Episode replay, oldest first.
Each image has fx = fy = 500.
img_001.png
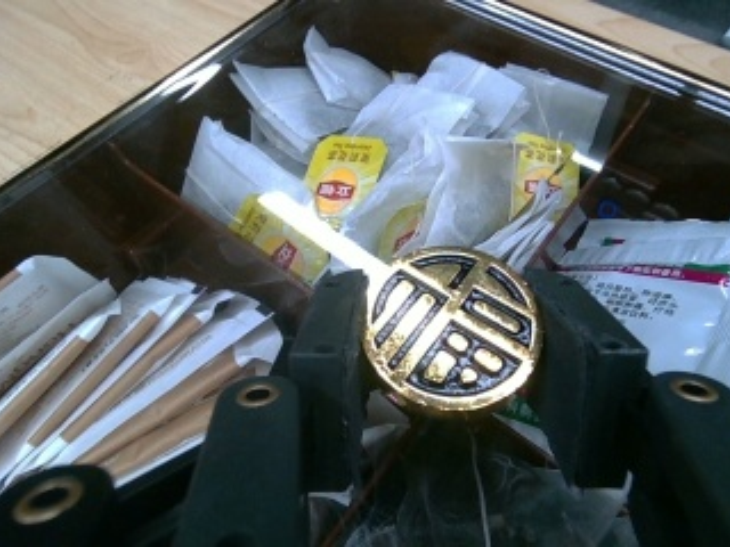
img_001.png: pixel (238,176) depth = 15.9 cm
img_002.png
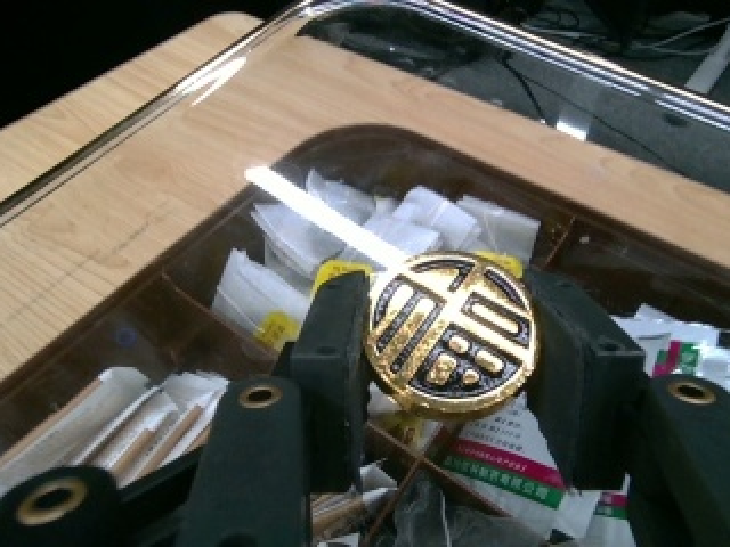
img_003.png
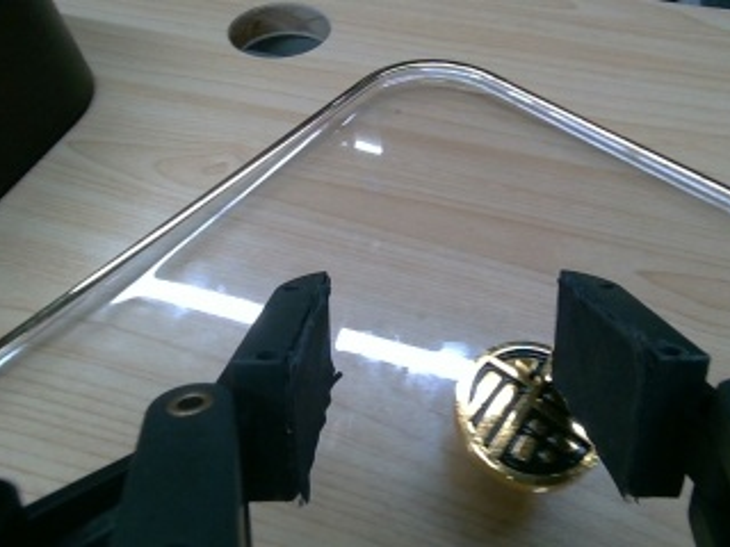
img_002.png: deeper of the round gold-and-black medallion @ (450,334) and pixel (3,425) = Pixel (3,425)
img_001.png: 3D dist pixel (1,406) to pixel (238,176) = 8.8 cm
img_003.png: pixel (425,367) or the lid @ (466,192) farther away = The lid @ (466,192)
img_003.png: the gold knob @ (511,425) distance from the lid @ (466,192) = 9.3 cm
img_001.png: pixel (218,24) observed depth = 28.6 cm
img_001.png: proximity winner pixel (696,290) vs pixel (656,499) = Pixel (656,499)
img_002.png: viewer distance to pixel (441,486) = 15.6 cm
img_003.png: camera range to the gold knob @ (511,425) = 12.0 cm
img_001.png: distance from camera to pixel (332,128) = 17.2 cm
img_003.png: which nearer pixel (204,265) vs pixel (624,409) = Pixel (624,409)
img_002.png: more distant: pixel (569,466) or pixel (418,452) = Pixel (418,452)
